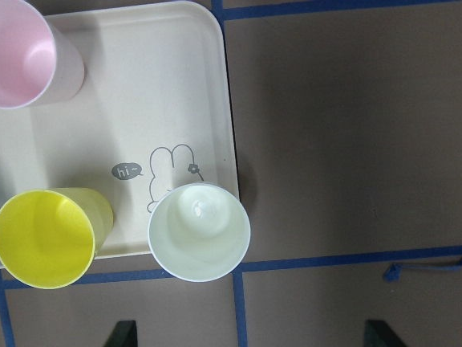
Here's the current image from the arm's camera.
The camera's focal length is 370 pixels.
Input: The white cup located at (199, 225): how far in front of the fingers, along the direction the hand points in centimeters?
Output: 20 cm
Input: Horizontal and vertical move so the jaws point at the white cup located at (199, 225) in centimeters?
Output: 4 cm to the left, then 0 cm up
